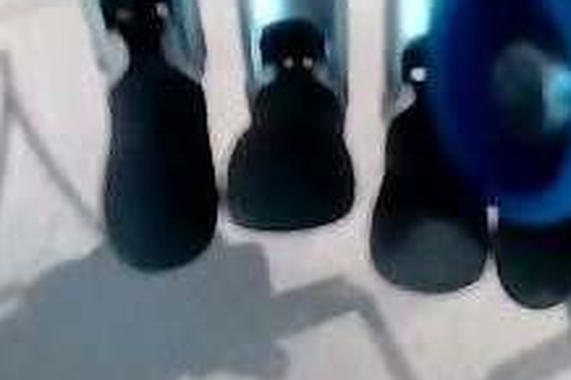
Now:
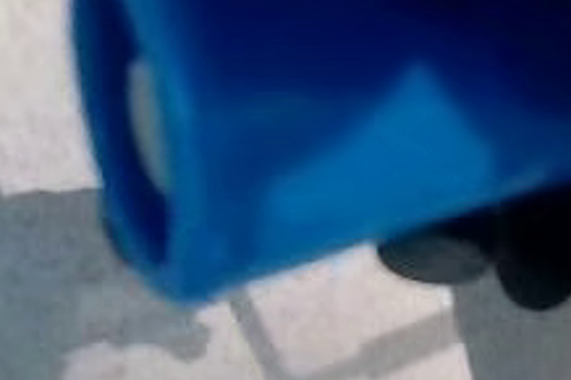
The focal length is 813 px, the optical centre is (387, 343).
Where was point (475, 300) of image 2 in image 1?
out of view
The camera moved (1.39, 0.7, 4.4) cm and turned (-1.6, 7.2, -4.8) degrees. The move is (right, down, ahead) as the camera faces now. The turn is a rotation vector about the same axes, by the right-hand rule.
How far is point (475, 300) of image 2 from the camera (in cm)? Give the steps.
Same point in image 1: out of view, so can't triangulate
Depth ≈ 55.6 cm
